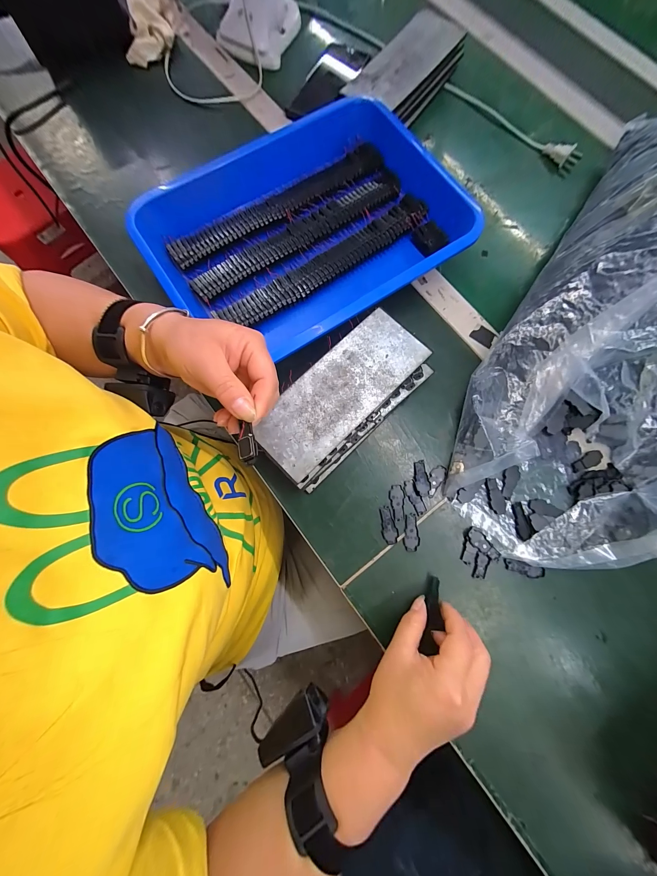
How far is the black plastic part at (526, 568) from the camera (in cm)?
29.5
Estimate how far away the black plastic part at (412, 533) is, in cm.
30.1
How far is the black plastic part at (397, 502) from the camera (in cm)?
30.6
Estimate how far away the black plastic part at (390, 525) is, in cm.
30.2
